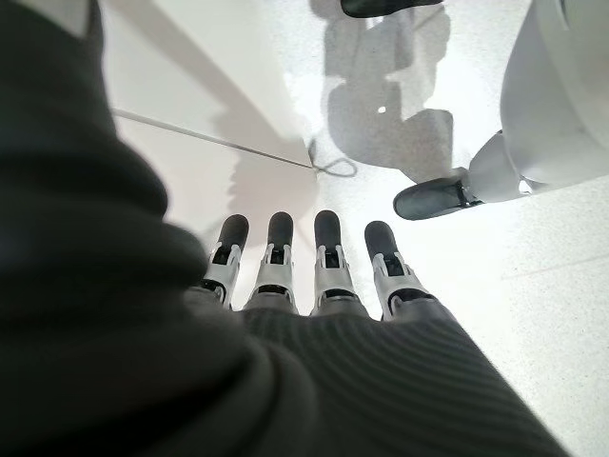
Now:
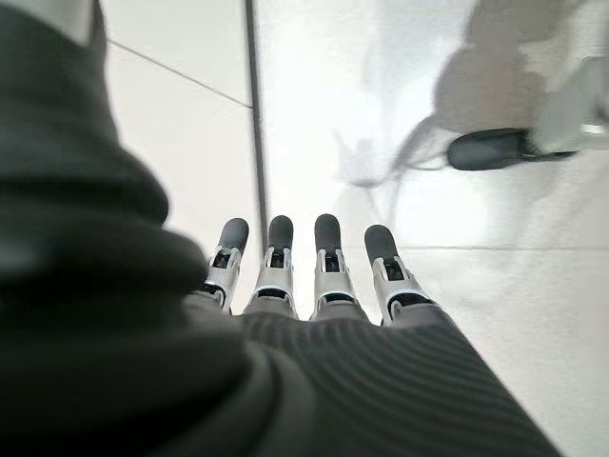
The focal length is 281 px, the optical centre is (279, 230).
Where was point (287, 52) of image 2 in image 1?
[321, 106]
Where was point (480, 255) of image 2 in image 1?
[587, 264]
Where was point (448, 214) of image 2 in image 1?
[544, 230]
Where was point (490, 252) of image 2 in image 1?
[596, 259]
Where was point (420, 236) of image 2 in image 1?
[519, 259]
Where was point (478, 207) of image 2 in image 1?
[572, 216]
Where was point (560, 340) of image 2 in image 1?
out of view
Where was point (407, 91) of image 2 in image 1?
[467, 120]
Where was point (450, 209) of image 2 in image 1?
[544, 225]
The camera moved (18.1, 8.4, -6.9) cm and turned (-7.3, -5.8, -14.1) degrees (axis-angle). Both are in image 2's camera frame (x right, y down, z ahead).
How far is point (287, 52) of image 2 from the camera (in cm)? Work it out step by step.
Match in image 1: (321, 106)
Lens distortion: small
Corrected for the turn = (321, 106) rotated by (7.3, 5.8, 14.1) degrees = (391, 76)
Parallax in x = 391 - 287 = 104 px
Pixels from centre = 391 - 279 = 112 px
Depth = (focal length * move right - pixels from centre * move ahead) / parallax = (281 * 18.1 - 112 * (-6.9)) / 104 = (5086.1 - (-772.8)) / 104 = 5858.9 / 104 = 56.3 cm
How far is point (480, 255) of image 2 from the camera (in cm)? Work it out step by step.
Match in image 1: (587, 264)
Lens distortion: too large to triangulate
Depth by eye ≈ 46.8 cm
